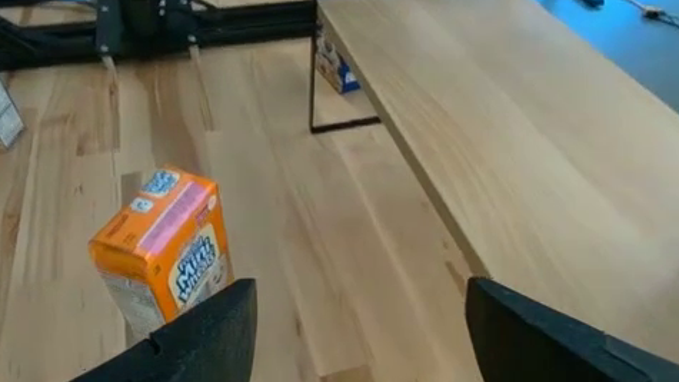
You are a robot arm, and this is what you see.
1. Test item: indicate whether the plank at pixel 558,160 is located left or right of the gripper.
right
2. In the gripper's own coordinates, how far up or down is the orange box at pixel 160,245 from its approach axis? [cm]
down by 5.0 centimeters
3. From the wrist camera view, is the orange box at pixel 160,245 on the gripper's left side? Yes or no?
yes
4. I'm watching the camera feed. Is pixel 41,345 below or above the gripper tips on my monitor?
below
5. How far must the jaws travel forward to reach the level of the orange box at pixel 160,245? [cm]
13.8 centimeters
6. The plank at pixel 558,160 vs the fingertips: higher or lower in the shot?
higher
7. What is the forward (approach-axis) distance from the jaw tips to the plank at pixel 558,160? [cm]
17.7 centimeters
